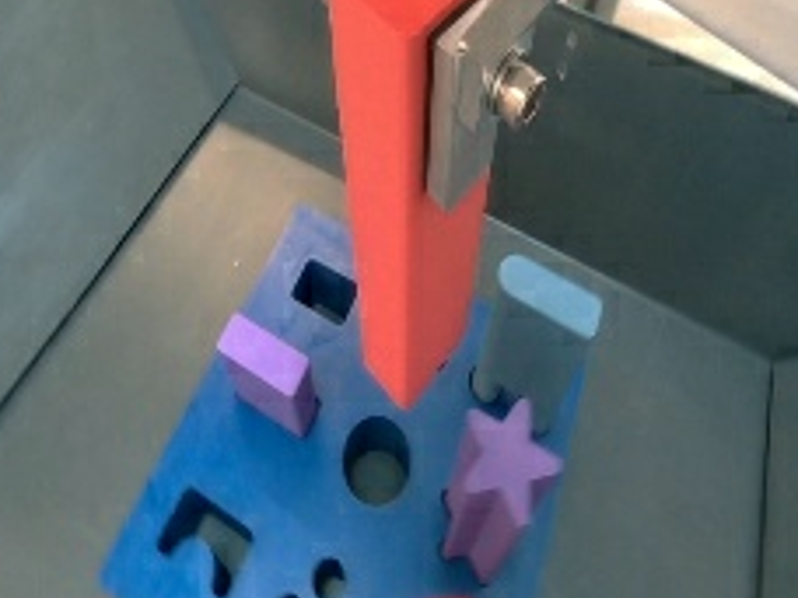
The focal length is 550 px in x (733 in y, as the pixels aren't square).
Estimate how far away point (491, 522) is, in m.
0.259
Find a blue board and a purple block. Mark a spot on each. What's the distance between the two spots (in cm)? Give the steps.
Blue board: at (316, 582), depth ≈ 32.1 cm
Purple block: at (271, 375), depth ≈ 31.0 cm
Offset in the image plane ≈ 9.7 cm
Depth offset = 32.1 − 31.0 = 1.1 cm
Distance = √(offset in the image plane² + depth offset²) = √(9.7² + 1.1²) = 9.8 cm
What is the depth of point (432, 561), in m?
0.315
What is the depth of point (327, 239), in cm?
41.2
